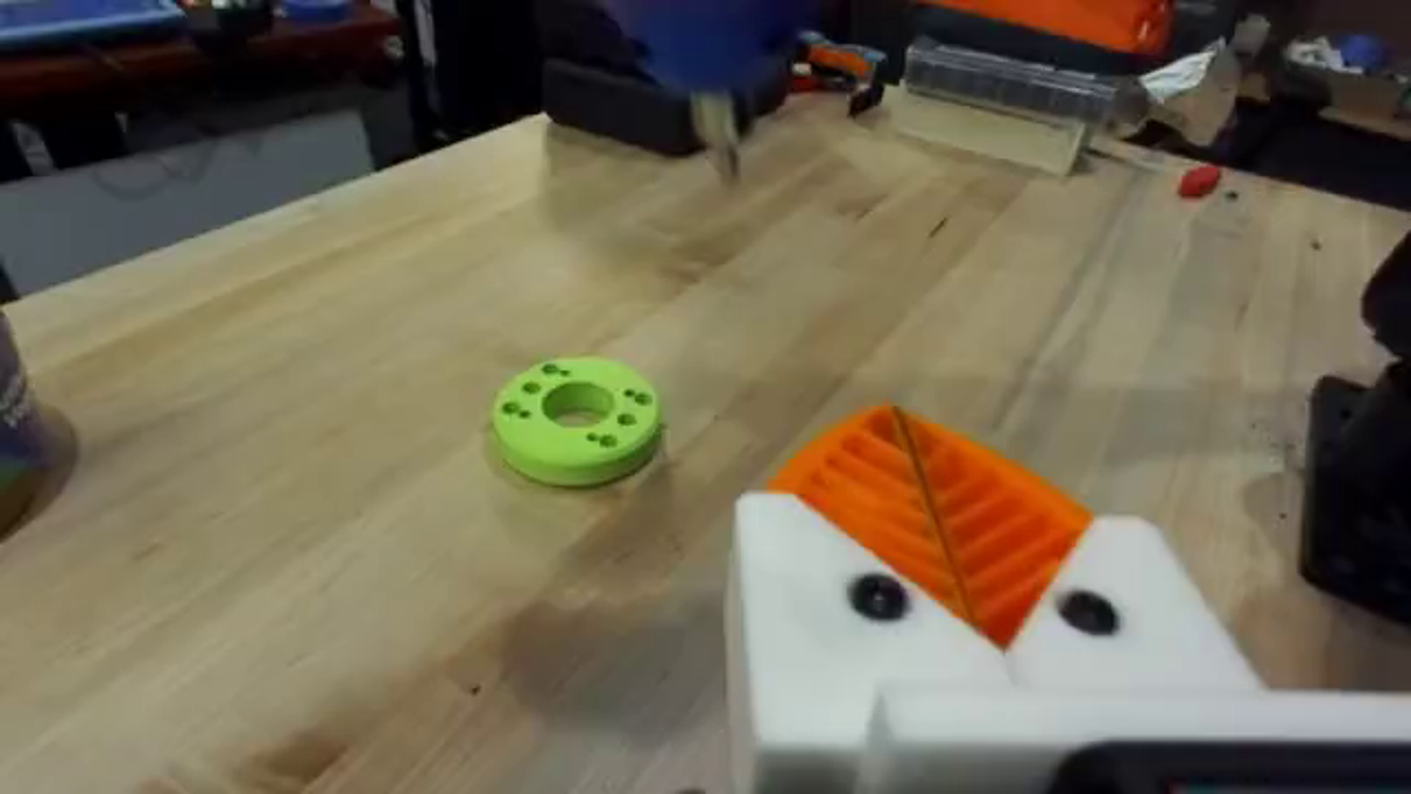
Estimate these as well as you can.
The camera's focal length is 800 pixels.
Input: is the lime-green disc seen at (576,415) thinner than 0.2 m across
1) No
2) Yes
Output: 2
